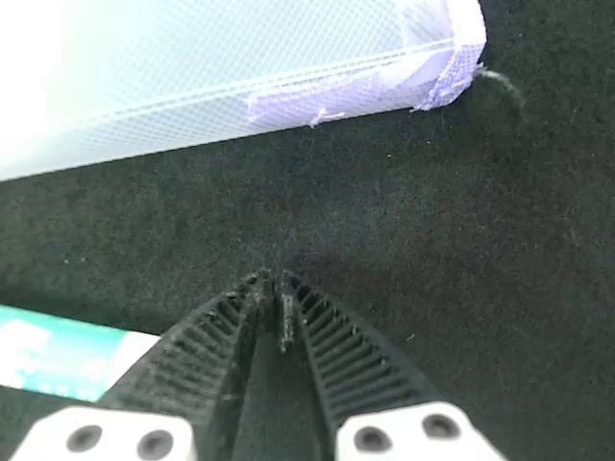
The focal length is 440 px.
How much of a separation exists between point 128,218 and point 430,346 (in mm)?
122

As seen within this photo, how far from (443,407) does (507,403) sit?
96 mm

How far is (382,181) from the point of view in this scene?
0.17 meters

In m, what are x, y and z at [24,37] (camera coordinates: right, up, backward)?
(-0.107, 0.073, -0.168)

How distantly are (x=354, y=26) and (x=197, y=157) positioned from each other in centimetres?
8.0

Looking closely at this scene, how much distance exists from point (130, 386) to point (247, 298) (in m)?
0.04

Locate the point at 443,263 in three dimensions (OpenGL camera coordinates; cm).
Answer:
(5.3, -1.4, -16.4)

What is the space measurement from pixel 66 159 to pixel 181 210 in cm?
4.5

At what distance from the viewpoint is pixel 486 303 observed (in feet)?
0.53

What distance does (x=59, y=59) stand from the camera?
0.551 ft

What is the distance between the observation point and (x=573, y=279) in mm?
164

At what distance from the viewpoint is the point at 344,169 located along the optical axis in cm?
16.8

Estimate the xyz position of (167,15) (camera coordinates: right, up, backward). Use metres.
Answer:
(-0.052, 0.082, -0.171)

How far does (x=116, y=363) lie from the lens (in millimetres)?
143

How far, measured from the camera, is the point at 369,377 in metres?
0.10

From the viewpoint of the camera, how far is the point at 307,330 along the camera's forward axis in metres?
0.11

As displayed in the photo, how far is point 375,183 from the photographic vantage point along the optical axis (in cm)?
16.8

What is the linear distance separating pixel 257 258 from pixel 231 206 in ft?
0.07
